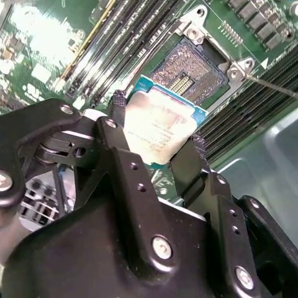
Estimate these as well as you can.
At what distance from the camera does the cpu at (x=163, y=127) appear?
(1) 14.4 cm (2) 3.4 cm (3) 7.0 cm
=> (1) 14.4 cm
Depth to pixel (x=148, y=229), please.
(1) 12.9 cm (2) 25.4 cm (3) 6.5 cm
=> (3) 6.5 cm
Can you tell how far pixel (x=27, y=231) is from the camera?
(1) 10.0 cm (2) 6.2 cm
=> (2) 6.2 cm
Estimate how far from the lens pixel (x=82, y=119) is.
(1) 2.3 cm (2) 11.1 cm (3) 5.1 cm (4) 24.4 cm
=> (2) 11.1 cm
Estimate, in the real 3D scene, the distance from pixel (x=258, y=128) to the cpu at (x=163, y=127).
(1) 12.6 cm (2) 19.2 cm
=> (1) 12.6 cm
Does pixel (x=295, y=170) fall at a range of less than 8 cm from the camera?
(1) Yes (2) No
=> (2) No
